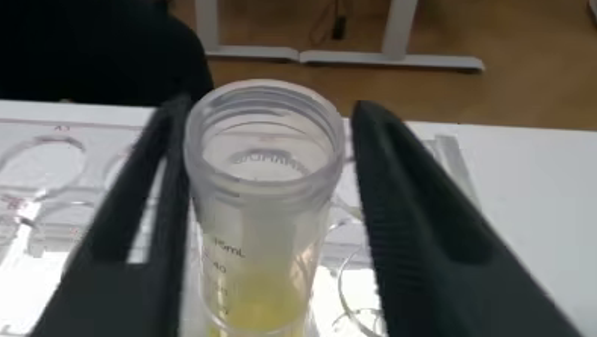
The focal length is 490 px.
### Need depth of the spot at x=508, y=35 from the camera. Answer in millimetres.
1841

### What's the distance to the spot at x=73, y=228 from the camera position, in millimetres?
214

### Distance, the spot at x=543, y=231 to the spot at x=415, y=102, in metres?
1.316

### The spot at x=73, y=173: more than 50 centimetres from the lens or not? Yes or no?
no

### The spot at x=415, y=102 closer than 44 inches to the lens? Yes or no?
no

